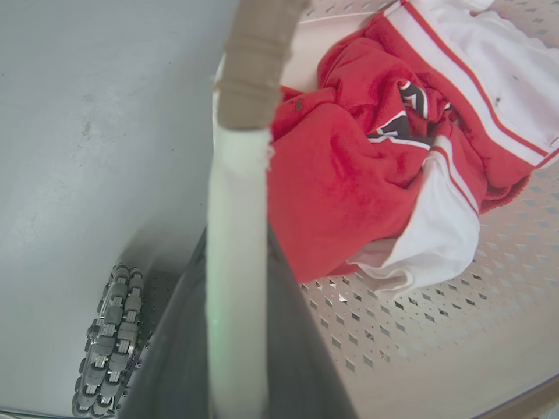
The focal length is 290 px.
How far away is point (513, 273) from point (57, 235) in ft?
1.25

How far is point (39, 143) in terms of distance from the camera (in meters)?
0.18

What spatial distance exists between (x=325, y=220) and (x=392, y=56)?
0.387 feet

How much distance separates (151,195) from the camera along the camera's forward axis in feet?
0.73

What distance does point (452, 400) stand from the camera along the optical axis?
0.18 m

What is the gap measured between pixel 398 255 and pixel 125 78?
233 millimetres

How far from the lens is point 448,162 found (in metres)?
0.21

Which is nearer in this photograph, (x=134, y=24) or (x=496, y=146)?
(x=134, y=24)

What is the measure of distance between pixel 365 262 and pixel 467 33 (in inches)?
6.84

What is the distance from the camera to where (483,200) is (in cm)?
25.7

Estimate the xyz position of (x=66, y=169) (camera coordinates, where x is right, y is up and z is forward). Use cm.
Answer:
(-15.9, 3.0, 19.6)

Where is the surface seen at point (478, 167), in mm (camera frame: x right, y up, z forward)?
(149, 32, 229)

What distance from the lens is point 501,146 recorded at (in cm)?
22.0

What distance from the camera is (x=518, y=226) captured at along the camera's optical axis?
0.28 m

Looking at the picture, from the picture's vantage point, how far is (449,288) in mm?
260

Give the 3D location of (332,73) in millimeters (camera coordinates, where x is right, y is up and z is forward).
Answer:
(36, 94, 199)

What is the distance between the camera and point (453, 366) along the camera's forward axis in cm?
20.1

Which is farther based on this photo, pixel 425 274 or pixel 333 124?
pixel 425 274

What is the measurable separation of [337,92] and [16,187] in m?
0.24

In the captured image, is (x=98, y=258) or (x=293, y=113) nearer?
(x=293, y=113)

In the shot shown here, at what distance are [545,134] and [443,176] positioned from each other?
0.273 feet
